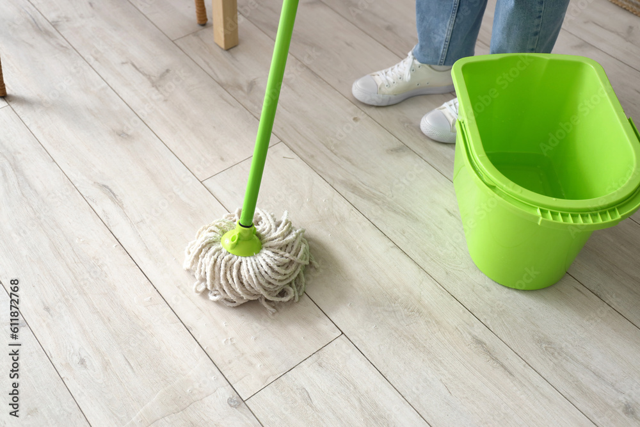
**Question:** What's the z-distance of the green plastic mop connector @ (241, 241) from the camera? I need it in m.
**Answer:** The green plastic mop connector @ (241, 241) sits about 1.659 m away.

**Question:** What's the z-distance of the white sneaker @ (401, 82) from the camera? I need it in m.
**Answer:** The white sneaker @ (401, 82) sits about 2.105 m away.

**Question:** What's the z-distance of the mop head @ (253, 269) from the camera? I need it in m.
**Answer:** The mop head @ (253, 269) sits about 1.647 m away.

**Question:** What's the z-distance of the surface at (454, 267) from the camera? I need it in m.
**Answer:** The surface at (454, 267) sits about 1.783 m away.

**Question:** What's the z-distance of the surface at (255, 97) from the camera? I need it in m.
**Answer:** The surface at (255, 97) sits about 2.101 m away.

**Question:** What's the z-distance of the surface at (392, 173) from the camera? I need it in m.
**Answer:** The surface at (392, 173) sits about 1.953 m away.

